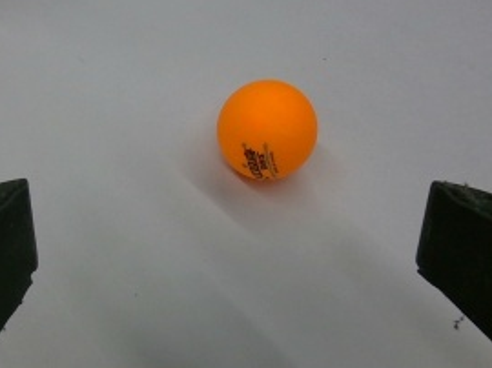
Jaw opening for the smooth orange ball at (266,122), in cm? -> approximately 3.7 cm
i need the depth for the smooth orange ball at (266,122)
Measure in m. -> approximately 0.144 m
